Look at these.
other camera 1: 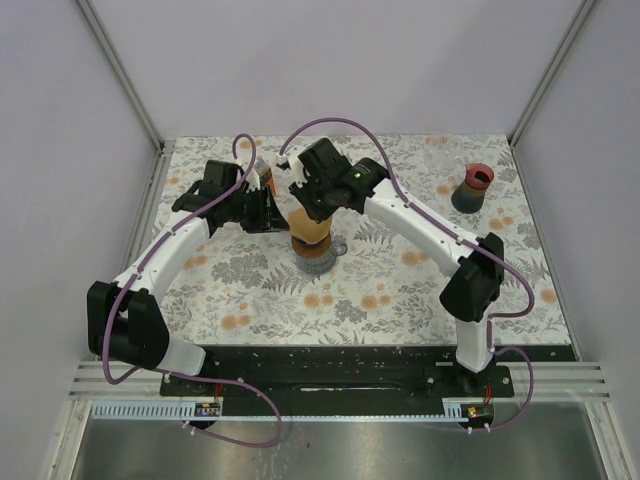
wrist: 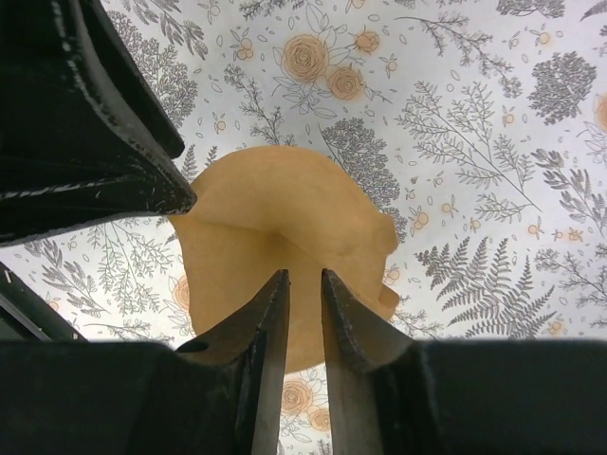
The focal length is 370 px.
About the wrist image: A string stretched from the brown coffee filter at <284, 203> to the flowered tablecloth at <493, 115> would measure 25.0 cm.
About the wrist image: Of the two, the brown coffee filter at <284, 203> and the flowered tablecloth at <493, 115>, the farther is the flowered tablecloth.
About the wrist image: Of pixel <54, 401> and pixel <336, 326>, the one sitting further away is pixel <336, 326>.
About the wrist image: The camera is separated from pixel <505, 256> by 35.8 cm.
